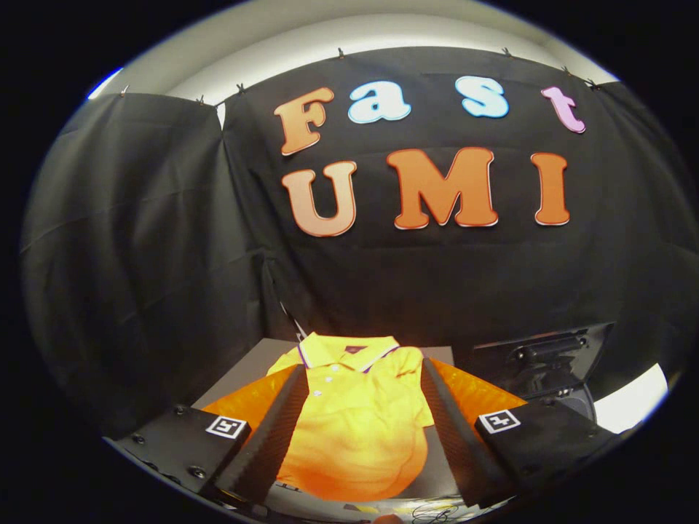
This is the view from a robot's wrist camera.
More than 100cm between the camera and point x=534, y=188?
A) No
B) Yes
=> A)
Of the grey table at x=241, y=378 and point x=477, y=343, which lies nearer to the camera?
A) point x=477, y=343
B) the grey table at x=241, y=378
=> B)
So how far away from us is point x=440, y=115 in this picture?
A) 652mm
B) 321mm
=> A)
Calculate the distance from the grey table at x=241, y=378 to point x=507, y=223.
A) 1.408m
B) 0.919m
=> B)
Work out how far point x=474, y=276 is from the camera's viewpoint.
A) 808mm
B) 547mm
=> A)
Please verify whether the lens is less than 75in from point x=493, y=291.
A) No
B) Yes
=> B)
